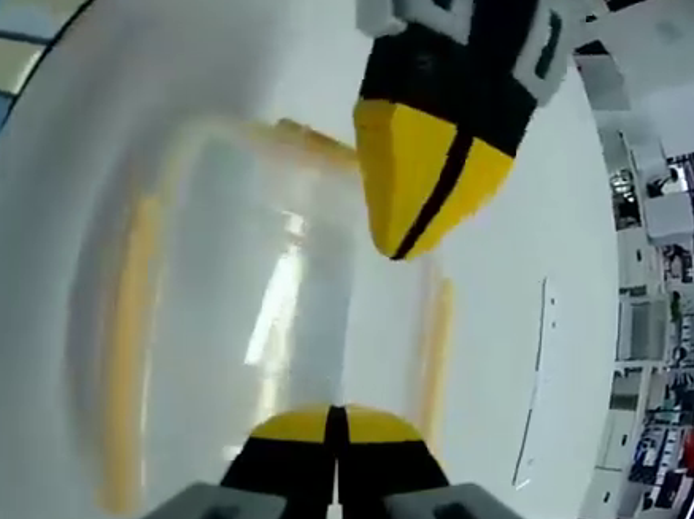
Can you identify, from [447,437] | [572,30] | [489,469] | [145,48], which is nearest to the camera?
[572,30]

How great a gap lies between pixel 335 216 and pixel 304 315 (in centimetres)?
6.8

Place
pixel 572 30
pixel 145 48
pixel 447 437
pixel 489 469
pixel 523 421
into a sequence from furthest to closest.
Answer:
pixel 523 421
pixel 489 469
pixel 447 437
pixel 145 48
pixel 572 30

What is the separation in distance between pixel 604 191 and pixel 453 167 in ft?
3.172

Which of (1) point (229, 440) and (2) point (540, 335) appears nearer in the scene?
(1) point (229, 440)

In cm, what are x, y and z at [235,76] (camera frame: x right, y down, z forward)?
(-7.3, -12.2, 19.0)

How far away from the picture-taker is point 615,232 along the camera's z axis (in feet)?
2.520

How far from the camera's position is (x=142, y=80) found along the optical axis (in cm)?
15.5

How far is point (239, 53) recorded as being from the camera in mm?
193

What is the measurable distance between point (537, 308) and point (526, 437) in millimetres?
171

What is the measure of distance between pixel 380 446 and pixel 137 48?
247mm

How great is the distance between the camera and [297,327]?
0.196 meters

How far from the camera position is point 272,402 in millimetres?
181

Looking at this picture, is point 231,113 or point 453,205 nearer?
point 453,205

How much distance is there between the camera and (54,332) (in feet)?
0.389

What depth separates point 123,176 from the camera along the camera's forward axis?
0.148 metres

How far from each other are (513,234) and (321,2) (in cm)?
31.8

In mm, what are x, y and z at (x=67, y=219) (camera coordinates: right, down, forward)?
(-145, -21, 129)

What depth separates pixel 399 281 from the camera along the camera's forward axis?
0.245 meters

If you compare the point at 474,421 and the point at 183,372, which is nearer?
the point at 183,372

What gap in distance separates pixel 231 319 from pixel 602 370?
0.815 m

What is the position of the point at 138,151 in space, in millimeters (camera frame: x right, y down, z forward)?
(-115, -61, 154)

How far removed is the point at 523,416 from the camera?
1.124 ft
